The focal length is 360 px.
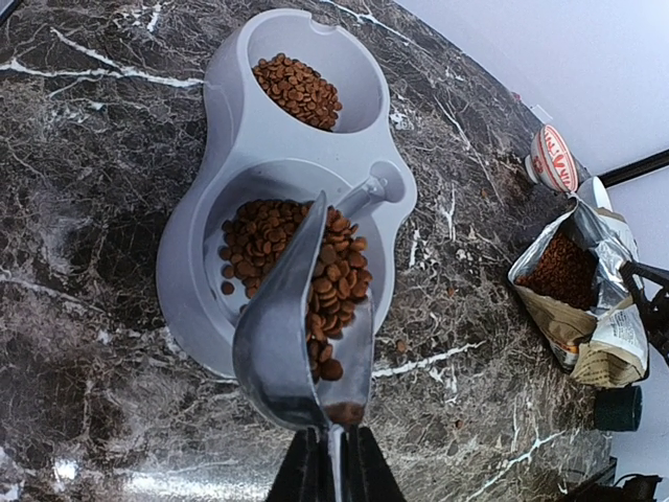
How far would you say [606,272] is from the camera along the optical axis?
32.3cm

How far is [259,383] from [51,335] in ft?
0.541

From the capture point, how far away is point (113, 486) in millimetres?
162

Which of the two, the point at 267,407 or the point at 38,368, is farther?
the point at 38,368

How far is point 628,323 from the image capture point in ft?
1.046

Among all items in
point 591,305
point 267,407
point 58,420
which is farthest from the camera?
point 591,305

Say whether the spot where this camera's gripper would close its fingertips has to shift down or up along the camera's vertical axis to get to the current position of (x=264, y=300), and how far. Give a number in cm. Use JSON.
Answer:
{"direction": "up", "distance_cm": 4.0}

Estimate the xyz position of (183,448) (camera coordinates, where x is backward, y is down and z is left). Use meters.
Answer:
(-0.192, 0.124, 0.090)

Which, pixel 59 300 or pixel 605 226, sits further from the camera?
pixel 605 226

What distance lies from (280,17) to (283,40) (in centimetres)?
2.7

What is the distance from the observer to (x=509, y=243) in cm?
42.4

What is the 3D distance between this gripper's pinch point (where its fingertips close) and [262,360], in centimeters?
3.1

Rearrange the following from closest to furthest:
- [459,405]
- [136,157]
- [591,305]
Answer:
[136,157] < [459,405] < [591,305]

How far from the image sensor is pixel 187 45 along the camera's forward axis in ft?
0.841

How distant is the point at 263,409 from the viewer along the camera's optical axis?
3.81 inches

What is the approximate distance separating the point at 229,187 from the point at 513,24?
0.567 metres

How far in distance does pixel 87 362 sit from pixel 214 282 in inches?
3.82

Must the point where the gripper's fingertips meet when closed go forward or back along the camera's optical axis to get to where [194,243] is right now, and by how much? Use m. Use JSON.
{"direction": "forward", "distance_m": 0.087}

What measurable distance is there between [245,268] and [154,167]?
9.6 cm

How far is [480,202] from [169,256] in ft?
1.168

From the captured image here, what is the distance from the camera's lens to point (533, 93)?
1.951 ft

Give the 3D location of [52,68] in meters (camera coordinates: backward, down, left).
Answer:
(-0.193, -0.140, 0.208)

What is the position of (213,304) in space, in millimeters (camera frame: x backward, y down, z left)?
(-177, 27, 57)

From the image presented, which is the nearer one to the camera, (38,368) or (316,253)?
(316,253)

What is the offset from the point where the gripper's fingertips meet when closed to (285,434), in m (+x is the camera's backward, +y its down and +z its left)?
(-0.136, 0.073, 0.030)

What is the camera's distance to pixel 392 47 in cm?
39.7

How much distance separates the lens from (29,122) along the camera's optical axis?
0.593ft
